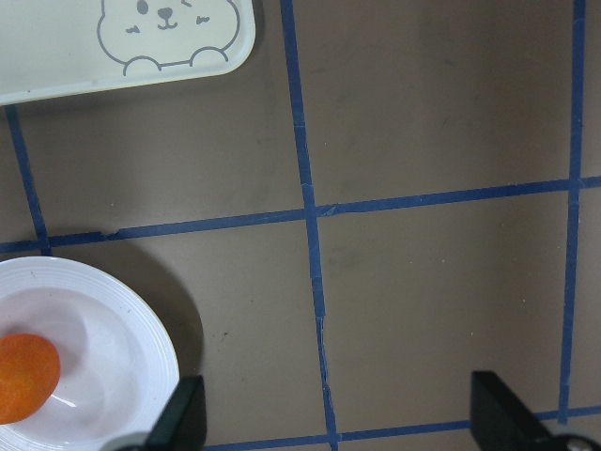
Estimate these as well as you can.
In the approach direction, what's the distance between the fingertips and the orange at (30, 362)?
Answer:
Around 8.2 in forward.
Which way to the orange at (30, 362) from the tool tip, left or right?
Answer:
Confirmed: left.
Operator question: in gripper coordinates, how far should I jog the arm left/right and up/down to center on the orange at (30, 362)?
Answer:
It's 9.8 in left and 3.3 in down in the gripper's frame.
